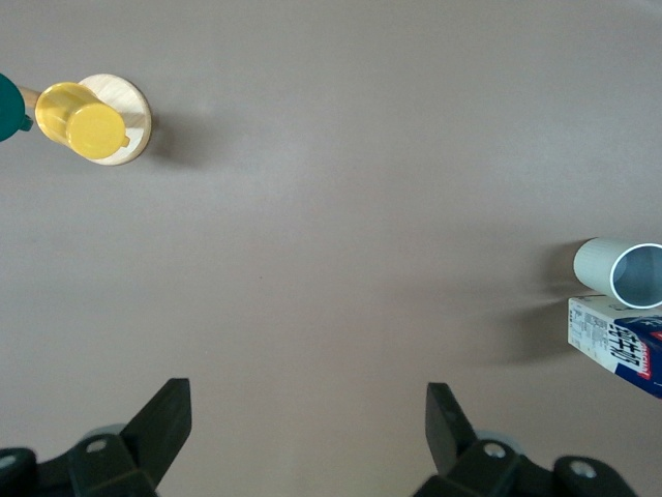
Suppose the frame gets spun around a half turn. Would the white cup at 637,261 then be to the left or right of the yellow cup at 69,114?
[a] left [b] right
[a] left
Suppose someone rolled the white cup at 637,261 directly at the yellow cup at 69,114. Would it head toward the right or left of the photo?
[a] left [b] right
[a] left
If the image were displayed upside down on a monitor, which of the white cup at 637,261 or the yellow cup at 69,114 would a viewer see further down the screen?
[a] the yellow cup [b] the white cup
[a] the yellow cup
Pulling a blind down over this picture from the top, which disappears first: the yellow cup at 69,114 or the white cup at 637,261?
[a] the white cup [b] the yellow cup
[b] the yellow cup
